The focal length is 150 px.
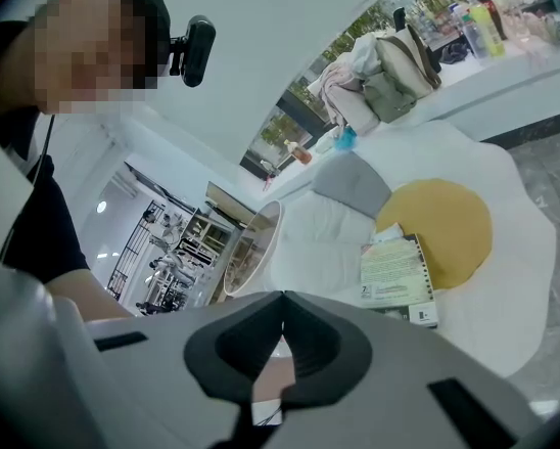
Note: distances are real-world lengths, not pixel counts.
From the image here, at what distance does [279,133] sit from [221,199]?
1.277 meters

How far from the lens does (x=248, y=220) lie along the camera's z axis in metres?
2.431

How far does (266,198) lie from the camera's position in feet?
5.159

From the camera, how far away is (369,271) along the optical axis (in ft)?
1.233

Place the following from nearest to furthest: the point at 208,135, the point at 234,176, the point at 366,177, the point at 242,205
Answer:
the point at 366,177
the point at 208,135
the point at 234,176
the point at 242,205

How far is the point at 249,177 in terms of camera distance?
1.667m

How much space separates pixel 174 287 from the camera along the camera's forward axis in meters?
4.609

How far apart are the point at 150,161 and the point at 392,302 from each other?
124.38 inches

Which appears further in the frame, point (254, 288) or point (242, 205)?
point (242, 205)

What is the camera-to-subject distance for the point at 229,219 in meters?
2.681

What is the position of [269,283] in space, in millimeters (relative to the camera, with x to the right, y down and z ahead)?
(-41, 224, 563)

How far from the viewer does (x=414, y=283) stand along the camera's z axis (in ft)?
0.891

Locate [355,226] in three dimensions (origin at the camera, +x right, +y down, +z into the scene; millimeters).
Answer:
(287, 10, 552)

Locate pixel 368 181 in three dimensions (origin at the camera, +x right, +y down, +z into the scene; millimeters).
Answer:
(360, -173, 559)

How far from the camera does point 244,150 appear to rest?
1.326 meters

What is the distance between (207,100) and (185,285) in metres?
5.568

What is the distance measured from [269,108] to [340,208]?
2.600 feet

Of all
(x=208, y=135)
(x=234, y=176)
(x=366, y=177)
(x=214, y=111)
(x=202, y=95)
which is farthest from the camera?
(x=234, y=176)

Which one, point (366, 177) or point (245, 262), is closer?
point (366, 177)

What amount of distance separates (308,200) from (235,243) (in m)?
2.237

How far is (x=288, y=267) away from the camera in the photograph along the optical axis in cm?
53.1

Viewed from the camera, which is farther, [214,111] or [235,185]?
[235,185]

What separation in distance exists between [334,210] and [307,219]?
0.116 m
